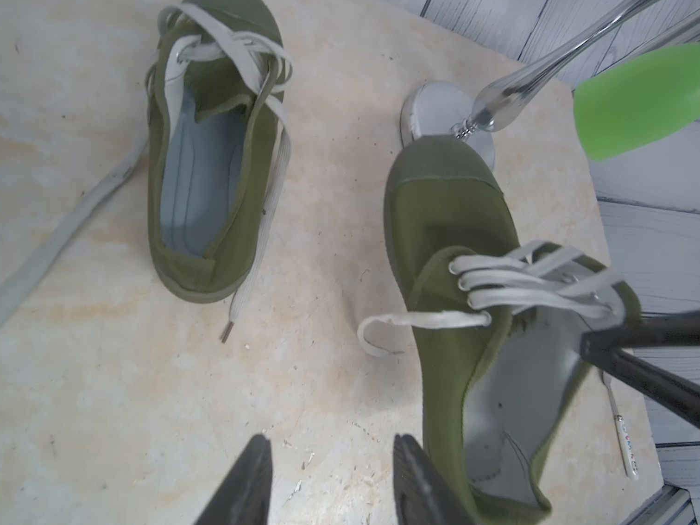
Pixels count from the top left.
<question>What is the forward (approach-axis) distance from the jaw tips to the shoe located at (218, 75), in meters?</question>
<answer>Something like 0.185 m.</answer>
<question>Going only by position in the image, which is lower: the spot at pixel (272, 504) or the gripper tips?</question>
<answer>In the image, the spot at pixel (272, 504) appears lower than the gripper tips.</answer>
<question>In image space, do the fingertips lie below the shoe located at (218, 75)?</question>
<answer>Yes.</answer>
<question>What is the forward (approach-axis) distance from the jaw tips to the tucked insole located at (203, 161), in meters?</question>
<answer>Something like 0.166 m.</answer>
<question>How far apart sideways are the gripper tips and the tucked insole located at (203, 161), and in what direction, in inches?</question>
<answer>3.3 in to the left, approximately.</answer>
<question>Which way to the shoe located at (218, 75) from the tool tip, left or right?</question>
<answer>That's left.</answer>
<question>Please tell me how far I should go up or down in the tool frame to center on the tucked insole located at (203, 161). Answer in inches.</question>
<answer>Go 2.0 in up.</answer>
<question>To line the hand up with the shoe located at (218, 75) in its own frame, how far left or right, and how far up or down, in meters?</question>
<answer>You'd move 0.071 m to the left and 0.101 m up.</answer>
